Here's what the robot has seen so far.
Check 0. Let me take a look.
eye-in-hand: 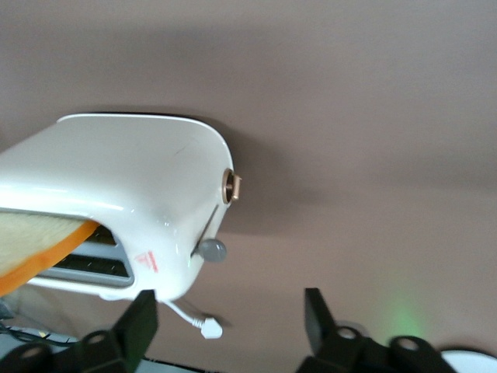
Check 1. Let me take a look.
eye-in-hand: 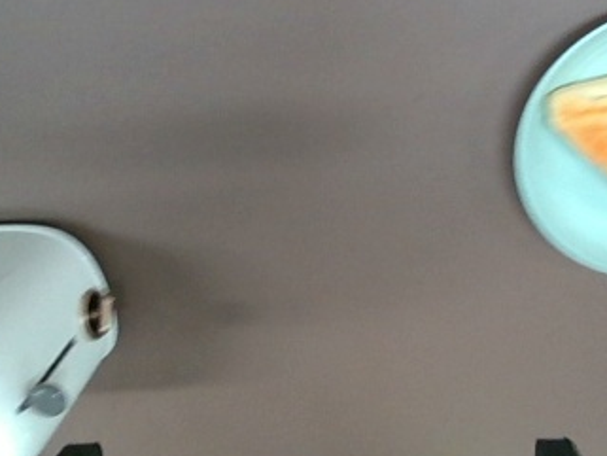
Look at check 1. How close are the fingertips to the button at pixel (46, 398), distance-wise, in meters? 0.374
